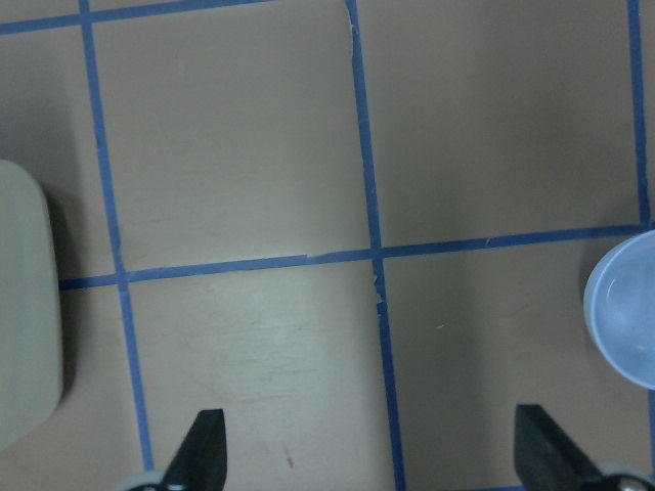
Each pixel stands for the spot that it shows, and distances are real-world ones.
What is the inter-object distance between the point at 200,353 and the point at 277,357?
0.241 feet

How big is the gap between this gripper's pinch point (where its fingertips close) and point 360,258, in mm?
277

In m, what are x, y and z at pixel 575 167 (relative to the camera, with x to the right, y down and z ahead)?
(0.218, -0.071, 0.421)

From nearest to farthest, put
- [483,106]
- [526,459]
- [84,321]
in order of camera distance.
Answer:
[526,459], [483,106], [84,321]

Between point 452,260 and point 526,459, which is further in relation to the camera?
point 452,260

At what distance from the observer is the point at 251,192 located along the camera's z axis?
43.3 cm

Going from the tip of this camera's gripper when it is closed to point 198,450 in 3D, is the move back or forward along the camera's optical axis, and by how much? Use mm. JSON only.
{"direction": "back", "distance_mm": 40}

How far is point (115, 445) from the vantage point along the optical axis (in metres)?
0.457

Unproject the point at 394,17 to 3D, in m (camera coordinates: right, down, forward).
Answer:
(0.056, -0.202, 0.416)

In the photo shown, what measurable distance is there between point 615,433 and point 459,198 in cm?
26.4

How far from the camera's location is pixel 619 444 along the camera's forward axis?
0.441 meters

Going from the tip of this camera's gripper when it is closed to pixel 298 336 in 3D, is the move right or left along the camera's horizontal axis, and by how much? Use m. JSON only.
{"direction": "left", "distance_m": 0.042}

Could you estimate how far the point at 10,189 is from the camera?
394mm

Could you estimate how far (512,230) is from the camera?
427mm

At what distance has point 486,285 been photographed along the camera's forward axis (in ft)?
1.417

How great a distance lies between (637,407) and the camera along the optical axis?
0.438 metres

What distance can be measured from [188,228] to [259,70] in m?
0.157

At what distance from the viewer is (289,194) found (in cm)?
43.1

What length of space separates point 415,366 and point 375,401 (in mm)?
50

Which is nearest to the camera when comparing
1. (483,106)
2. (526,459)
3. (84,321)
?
(526,459)

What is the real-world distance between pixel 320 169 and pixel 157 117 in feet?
0.512

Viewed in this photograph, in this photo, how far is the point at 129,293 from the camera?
0.444 metres

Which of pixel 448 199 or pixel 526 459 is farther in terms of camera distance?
pixel 448 199

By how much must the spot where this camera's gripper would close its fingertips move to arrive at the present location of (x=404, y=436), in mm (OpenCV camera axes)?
(57, 120, 285)

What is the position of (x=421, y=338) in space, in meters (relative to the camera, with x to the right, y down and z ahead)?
(0.084, 0.084, 0.437)

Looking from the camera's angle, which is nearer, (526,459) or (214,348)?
(526,459)

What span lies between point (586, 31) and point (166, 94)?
14.77 inches
